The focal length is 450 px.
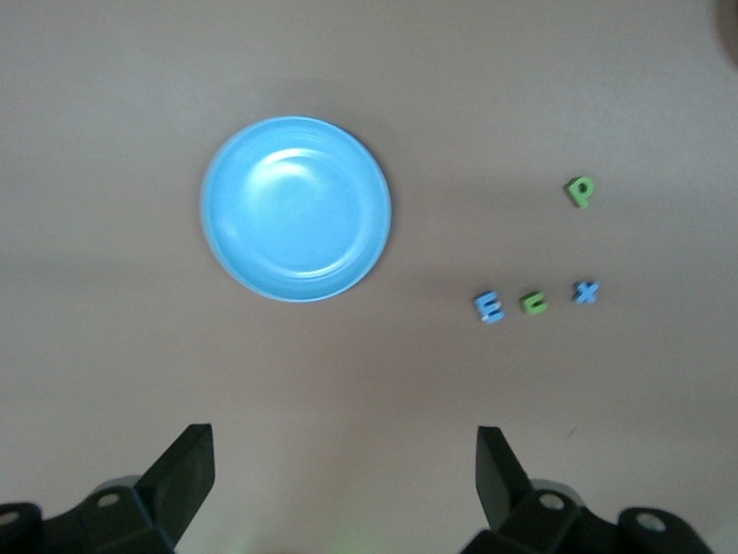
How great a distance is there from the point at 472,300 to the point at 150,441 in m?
0.456

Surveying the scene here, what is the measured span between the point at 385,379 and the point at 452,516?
243 mm

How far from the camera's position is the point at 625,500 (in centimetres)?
63.6

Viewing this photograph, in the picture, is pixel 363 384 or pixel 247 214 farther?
pixel 363 384

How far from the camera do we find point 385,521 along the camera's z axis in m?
0.634

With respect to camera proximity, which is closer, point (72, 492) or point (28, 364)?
point (28, 364)

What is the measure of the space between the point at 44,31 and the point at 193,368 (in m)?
0.390

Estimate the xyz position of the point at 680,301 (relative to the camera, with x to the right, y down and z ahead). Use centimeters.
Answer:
(38.2, 2.5, 54.9)

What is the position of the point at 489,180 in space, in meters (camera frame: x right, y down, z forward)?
(0.131, -0.113, 0.500)

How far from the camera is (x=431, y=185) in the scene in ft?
1.639

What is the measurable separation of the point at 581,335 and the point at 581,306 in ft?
0.127

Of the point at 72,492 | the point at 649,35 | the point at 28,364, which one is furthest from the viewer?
the point at 72,492

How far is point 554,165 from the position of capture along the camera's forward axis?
497 mm

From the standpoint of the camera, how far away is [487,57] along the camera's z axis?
1.522 feet

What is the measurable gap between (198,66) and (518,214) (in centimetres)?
38.0

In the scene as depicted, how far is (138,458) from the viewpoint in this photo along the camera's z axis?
1.944 ft

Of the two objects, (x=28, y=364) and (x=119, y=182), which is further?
(x=28, y=364)

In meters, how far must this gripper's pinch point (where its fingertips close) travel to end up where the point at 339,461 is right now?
0.474

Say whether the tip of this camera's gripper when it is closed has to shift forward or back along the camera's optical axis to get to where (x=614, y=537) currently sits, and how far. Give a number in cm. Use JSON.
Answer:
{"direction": "back", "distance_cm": 6.6}

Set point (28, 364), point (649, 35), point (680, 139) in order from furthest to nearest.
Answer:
point (28, 364) > point (680, 139) > point (649, 35)

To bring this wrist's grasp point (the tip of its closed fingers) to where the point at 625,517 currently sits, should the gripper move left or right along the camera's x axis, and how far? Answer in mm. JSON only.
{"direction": "right", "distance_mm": 66}

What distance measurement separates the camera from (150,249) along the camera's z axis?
51.2 centimetres

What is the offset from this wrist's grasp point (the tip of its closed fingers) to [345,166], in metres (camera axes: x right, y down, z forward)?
(-0.019, -0.187, 0.322)

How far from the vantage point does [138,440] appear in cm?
58.5

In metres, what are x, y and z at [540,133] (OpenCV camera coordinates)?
(0.183, -0.163, 0.487)

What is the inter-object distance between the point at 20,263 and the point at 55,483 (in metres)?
0.307

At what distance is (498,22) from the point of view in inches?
17.90
